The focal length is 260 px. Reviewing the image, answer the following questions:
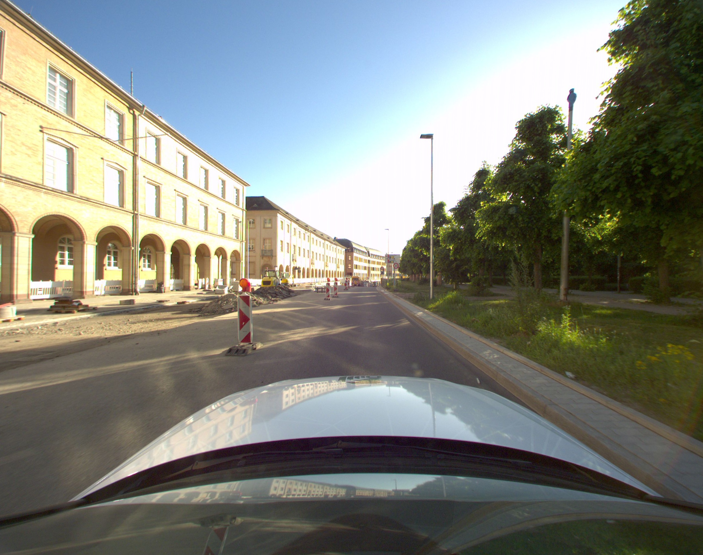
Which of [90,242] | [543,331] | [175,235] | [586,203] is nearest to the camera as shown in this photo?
[543,331]

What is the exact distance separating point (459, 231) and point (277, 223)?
3396cm

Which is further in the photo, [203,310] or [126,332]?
[203,310]

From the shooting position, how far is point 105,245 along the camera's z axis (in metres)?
20.0

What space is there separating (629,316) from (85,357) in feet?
50.1

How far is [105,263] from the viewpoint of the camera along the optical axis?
787 inches

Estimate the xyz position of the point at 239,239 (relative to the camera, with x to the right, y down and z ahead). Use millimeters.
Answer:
(-14942, -4645, 33619)

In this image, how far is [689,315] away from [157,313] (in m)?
19.5

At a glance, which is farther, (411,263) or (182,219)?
(411,263)

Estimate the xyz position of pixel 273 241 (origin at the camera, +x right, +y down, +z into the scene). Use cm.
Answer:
(-1476, -611, 4680)

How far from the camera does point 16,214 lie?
41.0 feet

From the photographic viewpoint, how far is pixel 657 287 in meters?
14.2

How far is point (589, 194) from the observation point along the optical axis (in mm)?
7690

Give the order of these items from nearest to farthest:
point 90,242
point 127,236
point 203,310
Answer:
point 203,310 → point 90,242 → point 127,236

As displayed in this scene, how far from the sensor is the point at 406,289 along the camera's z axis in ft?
97.5

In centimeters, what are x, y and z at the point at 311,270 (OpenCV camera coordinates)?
(-1169, -128, 6807)

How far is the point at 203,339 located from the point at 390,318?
6.06 m

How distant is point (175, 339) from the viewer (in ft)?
21.9

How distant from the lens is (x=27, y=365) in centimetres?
519

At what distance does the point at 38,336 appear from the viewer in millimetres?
7887

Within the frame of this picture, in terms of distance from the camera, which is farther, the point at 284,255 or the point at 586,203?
the point at 284,255

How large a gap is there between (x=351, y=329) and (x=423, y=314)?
3324 mm

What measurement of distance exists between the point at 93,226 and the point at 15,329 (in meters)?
9.64
